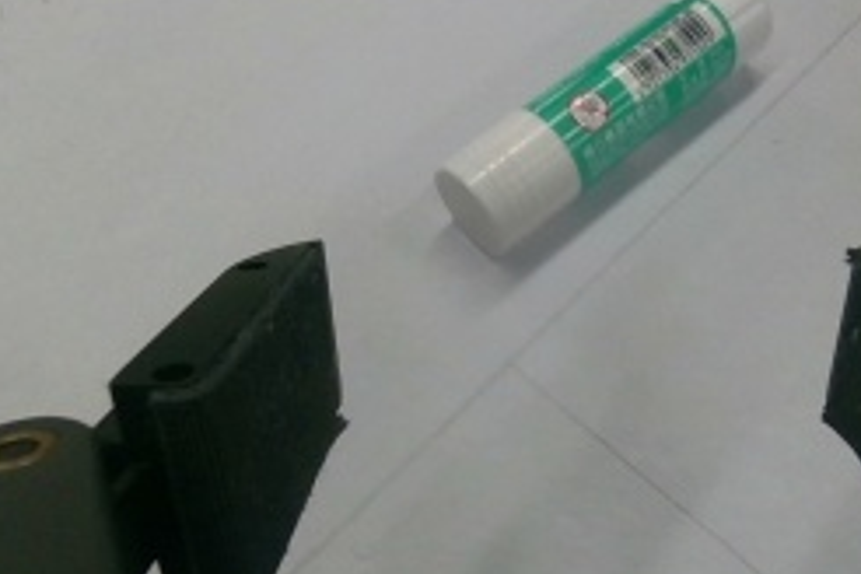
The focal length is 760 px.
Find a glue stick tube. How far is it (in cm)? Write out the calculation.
Pixel: (547, 148)
Edge pixels: (578, 66), (637, 145)
Size in the image = sqrt((637 - 578)**2 + (145 - 66)**2) = 99 px
Real size ~ 2.4 cm
Distance from the camera = focal length * real size / size in the image = 760 * 2.4 / 99 = 18.4 cm
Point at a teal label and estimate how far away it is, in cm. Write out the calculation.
Pixel: (621, 96)
Edge pixels: (614, 47), (669, 120)
Size in the image = sqrt((669 - 614)**2 + (120 - 47)**2) = 91 px
Real size ~ 2.2 cm
Distance from the camera = focal length * real size / size in the image = 760 * 2.2 / 91 = 18.4 cm
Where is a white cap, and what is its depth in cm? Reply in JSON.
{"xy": [505, 183], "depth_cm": 17.5}
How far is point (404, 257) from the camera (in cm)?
19.3
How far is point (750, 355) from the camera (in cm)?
17.5
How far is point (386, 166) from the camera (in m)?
0.20
